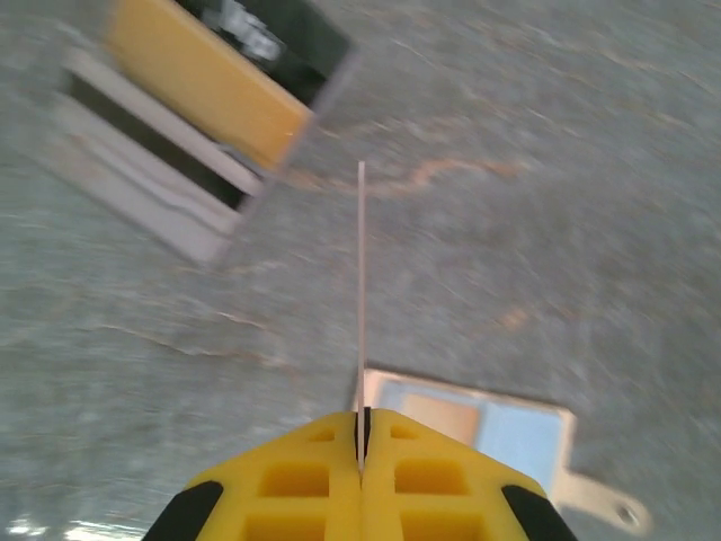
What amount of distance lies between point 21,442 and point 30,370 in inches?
1.31

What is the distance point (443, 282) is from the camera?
277mm

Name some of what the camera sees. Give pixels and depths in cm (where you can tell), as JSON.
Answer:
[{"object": "holder", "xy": [473, 423], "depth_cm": 27.3}, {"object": "thin pale card", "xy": [361, 282]}]

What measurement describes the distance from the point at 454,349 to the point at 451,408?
3.6 centimetres

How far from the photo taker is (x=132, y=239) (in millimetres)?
222

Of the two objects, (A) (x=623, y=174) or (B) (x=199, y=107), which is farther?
(A) (x=623, y=174)

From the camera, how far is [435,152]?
279 millimetres

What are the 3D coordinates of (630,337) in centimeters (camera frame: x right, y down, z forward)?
(20.4, 4.9, 32.6)

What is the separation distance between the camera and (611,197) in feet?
1.06

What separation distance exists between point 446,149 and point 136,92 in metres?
0.18

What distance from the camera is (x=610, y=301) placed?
1.051 feet

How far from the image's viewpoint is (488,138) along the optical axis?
291mm

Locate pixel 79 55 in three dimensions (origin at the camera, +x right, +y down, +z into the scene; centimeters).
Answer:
(-11.1, -8.7, 17.7)

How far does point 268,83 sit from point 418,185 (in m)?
0.12

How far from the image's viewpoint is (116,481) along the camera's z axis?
217 millimetres

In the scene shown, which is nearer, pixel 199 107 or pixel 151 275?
pixel 199 107

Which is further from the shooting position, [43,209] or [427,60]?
[427,60]

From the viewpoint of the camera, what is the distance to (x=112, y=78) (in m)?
0.18
